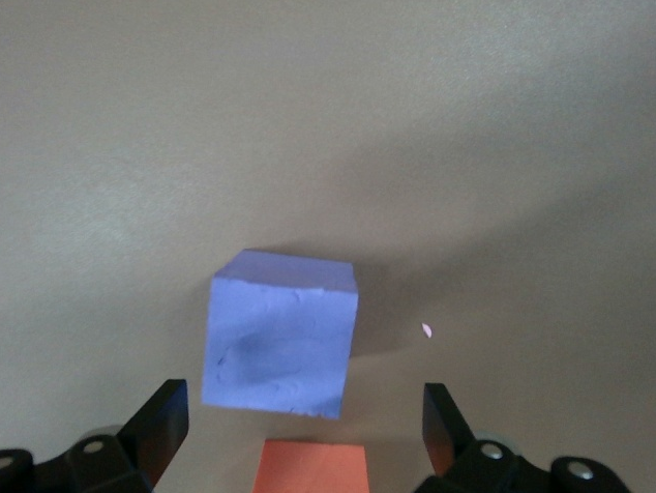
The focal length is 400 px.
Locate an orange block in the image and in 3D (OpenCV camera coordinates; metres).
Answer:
(312, 466), at (-0.009, 0.126, 0.228)

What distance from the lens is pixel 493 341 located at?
0.766ft

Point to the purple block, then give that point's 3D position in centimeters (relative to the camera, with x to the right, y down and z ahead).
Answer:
(279, 331), at (-2.0, 3.6, 16.7)

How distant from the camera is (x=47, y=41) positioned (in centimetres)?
20.4

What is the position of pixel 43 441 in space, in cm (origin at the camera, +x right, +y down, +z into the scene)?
(-17.6, 12.1, 24.7)

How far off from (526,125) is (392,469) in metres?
0.219

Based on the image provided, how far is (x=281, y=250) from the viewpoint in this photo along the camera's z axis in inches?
8.82

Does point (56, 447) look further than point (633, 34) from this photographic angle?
Yes

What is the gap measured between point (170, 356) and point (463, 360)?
17.4cm

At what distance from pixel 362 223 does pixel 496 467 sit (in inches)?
5.61

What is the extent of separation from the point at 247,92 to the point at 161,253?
99mm

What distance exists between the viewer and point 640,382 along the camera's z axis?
23.8cm

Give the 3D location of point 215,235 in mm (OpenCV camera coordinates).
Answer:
(-62, -6, 223)

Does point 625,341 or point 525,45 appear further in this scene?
point 625,341

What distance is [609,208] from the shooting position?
219mm

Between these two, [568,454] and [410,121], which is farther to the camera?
[568,454]

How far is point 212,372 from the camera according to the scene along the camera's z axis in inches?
6.76

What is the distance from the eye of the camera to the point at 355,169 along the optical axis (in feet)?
0.707

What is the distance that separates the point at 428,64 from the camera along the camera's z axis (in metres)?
0.206
